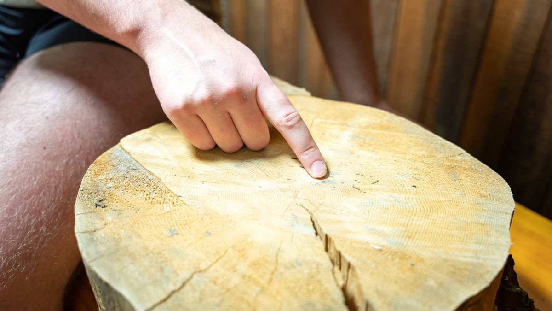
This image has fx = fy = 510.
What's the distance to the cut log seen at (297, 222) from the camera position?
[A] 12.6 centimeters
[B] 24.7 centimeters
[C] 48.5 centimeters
[C] 48.5 centimeters
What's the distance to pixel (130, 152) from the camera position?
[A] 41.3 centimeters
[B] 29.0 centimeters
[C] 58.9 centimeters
[C] 58.9 centimeters
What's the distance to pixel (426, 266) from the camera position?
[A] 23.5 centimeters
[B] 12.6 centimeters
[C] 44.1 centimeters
[C] 44.1 centimeters
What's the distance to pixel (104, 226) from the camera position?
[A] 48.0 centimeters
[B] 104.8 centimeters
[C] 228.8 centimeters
[A] 48.0 centimeters
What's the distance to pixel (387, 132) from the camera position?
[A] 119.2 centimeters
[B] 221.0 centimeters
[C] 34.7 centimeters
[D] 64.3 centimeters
[D] 64.3 centimeters
